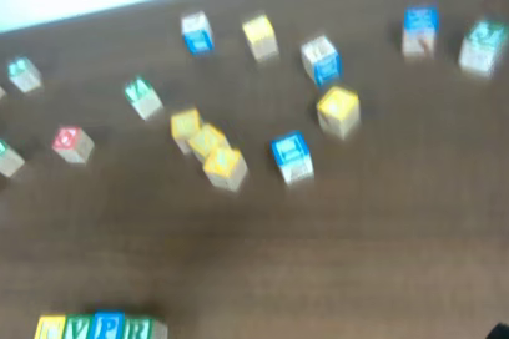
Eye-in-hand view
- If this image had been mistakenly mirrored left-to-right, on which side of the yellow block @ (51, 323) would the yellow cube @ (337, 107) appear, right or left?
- Left.
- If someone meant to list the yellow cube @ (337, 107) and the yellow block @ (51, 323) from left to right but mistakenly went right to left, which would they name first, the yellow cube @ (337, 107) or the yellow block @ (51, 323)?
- The yellow cube.
